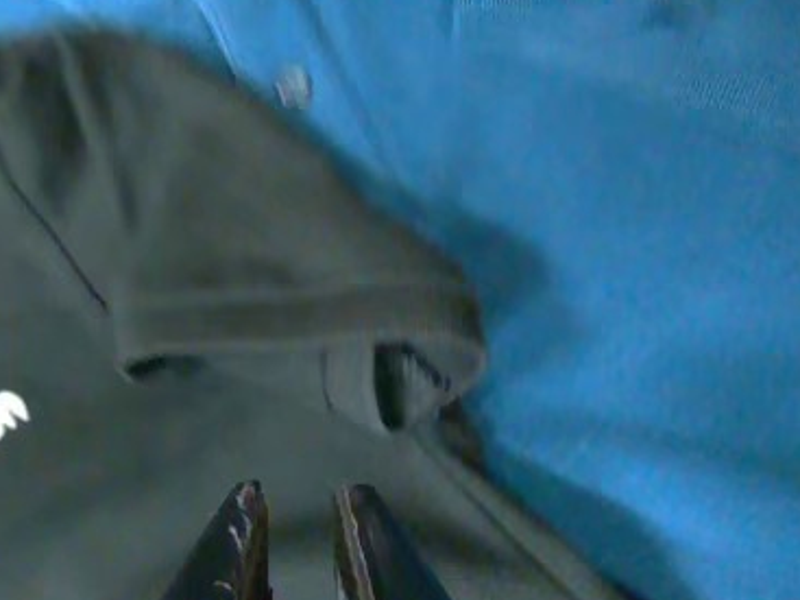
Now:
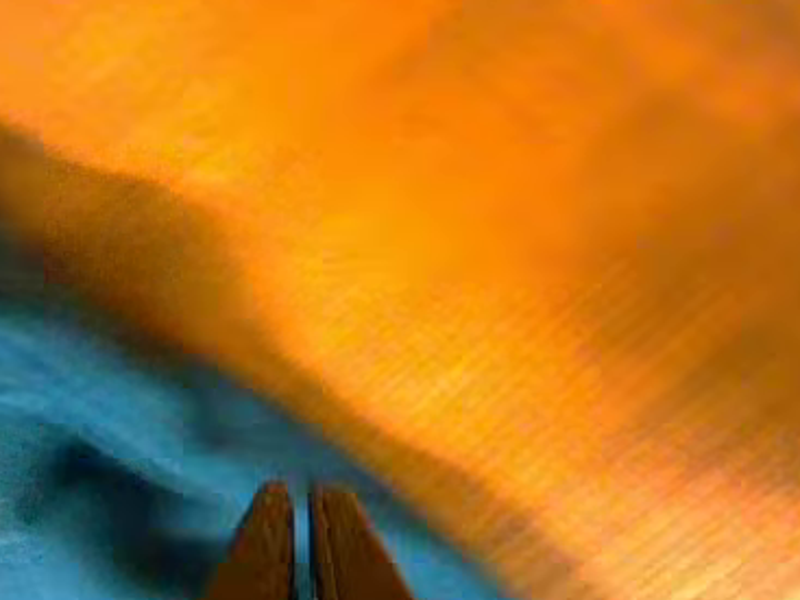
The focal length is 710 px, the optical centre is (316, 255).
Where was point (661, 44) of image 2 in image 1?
out of view
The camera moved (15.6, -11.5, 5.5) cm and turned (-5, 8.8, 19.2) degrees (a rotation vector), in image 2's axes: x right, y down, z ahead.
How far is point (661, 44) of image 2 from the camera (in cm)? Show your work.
Match in image 1: out of view, so can't triangulate
Depth by eye ≈ 16.1 cm
